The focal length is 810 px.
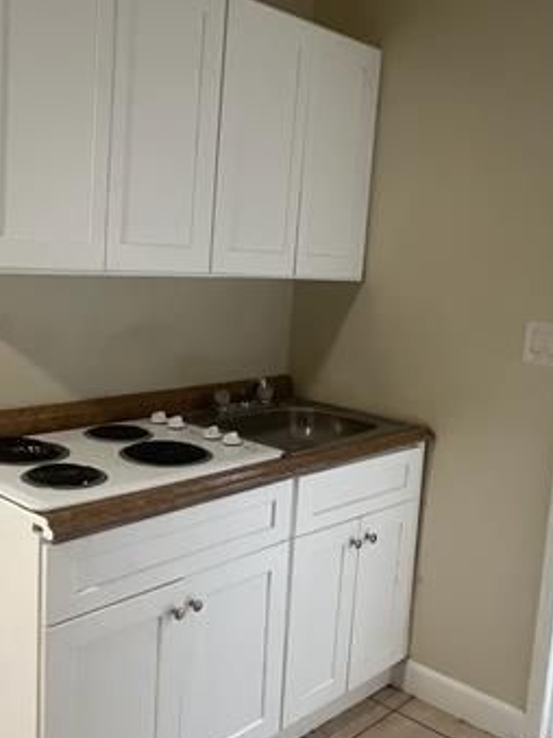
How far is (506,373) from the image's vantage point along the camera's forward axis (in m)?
2.51

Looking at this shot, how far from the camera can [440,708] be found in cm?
272

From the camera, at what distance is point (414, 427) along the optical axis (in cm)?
268

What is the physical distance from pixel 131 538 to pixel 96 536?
104mm

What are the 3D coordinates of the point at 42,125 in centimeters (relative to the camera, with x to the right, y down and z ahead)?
(-52, -54, 178)

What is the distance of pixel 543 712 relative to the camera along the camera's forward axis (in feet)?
8.15

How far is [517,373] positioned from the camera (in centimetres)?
248

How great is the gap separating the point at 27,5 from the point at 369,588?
1.88 metres

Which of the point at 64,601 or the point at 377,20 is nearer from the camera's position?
the point at 64,601

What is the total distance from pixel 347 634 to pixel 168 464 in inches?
35.4

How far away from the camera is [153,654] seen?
1.86 meters

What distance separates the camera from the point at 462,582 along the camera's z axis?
8.72ft

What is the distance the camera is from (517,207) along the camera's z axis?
8.02 feet

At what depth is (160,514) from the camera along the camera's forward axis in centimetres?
180

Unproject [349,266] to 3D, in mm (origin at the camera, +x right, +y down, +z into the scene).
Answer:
(246, -347, 2758)

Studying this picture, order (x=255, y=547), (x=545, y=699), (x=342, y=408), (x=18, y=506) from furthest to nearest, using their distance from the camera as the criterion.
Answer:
(x=342, y=408), (x=545, y=699), (x=255, y=547), (x=18, y=506)

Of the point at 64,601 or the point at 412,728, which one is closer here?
the point at 64,601

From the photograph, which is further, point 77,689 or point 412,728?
point 412,728

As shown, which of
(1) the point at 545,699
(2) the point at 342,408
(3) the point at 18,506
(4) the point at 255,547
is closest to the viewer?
(3) the point at 18,506

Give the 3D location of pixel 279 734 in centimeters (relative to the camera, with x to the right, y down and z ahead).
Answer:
(1, 107, 236)

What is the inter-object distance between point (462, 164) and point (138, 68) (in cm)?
110

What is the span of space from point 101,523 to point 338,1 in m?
2.07

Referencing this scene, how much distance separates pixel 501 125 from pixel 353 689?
5.96ft
